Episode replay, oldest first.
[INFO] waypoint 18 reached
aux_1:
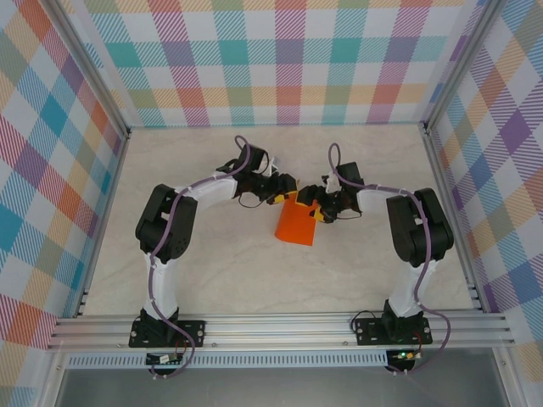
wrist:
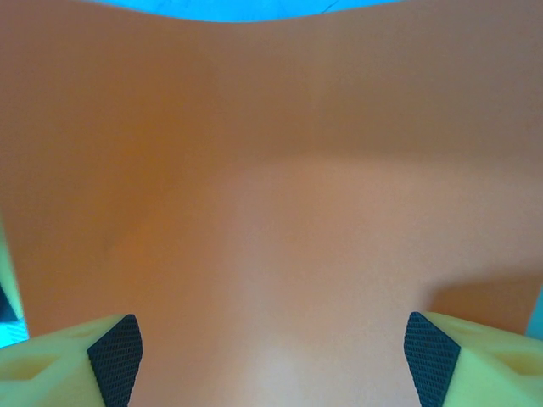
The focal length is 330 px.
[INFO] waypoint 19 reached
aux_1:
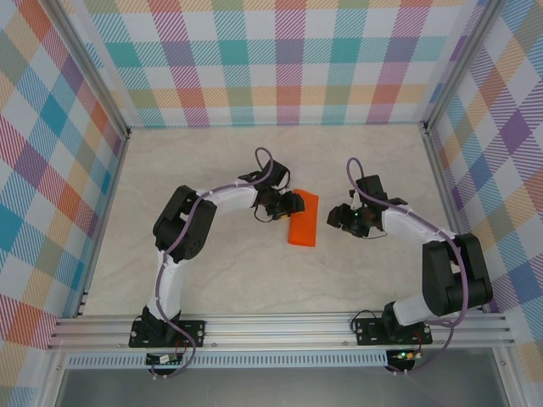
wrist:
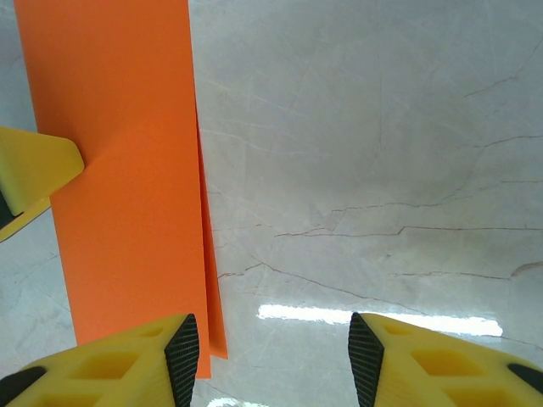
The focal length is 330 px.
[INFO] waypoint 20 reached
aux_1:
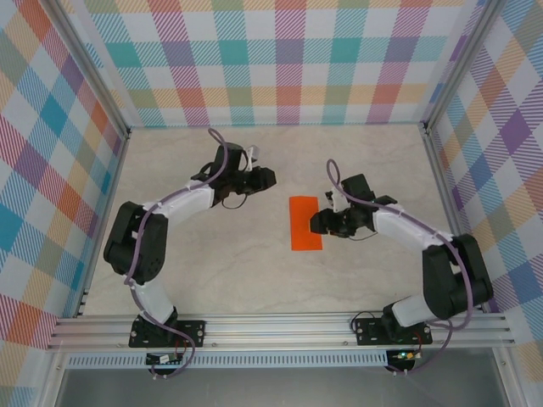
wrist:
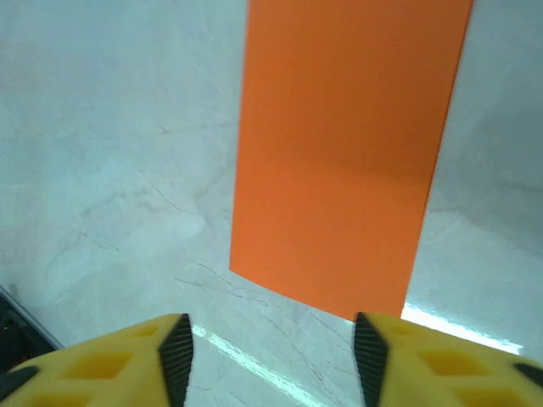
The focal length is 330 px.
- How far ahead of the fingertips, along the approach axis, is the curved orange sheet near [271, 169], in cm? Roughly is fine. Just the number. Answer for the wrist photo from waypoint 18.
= 5
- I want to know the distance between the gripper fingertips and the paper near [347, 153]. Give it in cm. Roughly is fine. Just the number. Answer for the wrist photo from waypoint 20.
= 8
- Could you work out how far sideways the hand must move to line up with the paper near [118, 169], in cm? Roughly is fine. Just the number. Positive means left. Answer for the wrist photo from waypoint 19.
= 8
